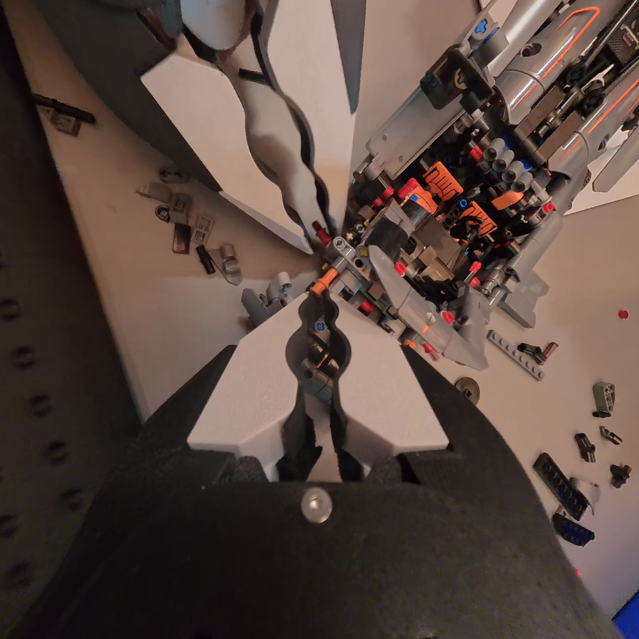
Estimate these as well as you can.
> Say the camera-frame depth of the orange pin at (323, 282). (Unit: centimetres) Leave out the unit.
14.7
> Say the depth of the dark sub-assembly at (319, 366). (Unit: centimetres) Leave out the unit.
15.3
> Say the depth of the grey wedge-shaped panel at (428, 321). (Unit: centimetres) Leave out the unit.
10.1
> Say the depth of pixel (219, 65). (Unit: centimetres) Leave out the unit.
9.3
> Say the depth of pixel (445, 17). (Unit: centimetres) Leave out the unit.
21.5
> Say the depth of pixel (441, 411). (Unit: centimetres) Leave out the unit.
7.2
